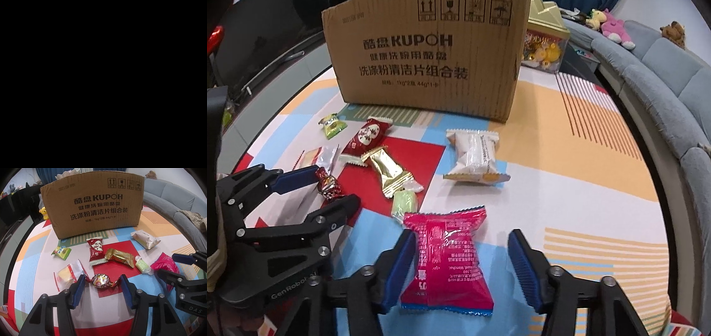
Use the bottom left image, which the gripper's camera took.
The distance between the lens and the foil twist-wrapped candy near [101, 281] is 4 inches.
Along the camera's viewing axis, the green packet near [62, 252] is 6 inches out.
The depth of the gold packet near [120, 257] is 5 inches.
